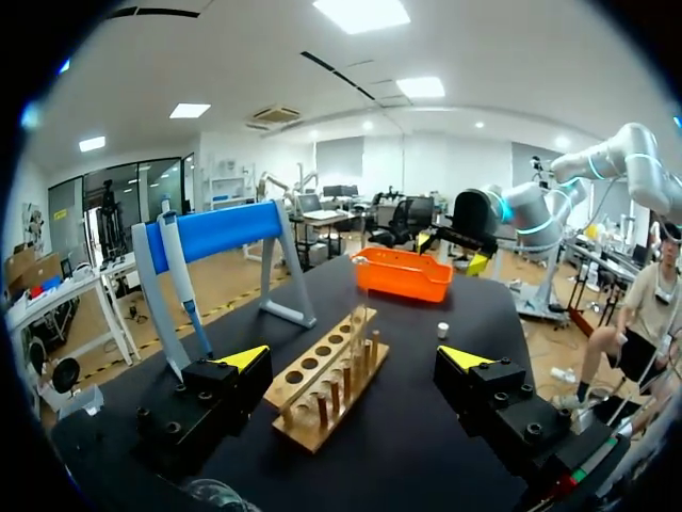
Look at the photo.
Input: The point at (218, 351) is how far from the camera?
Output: 374 millimetres
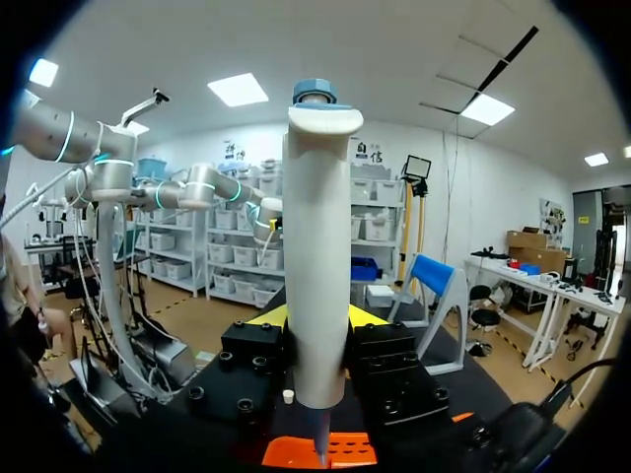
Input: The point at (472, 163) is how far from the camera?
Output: 2477 millimetres
